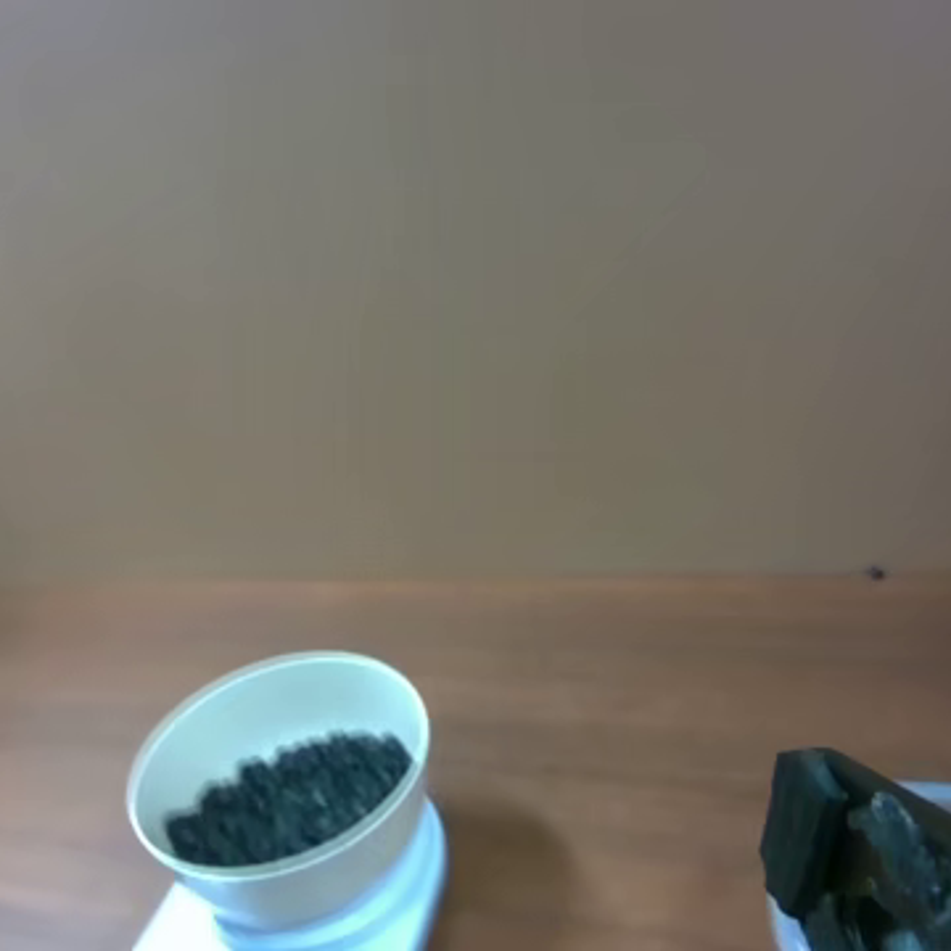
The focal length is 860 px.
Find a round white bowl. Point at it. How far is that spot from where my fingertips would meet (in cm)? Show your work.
Where the fingertips would meet: pixel (375, 788), depth ≈ 9.5 cm
Round white bowl: pixel (294, 698), depth ≈ 54.5 cm
Forward = object depth − fingertip depth = 54.5 − 9.5 = 45.0 cm
Right of the fingertips ≈ -5.2 cm
Down from the fingertips ≈ 10.8 cm
Distance = √(forward² + right² + down²) = √(45.0² + (-5.2)² + 10.8²) = 46.6 cm
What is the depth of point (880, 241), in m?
0.550
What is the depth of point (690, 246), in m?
0.590
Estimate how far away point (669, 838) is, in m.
0.481
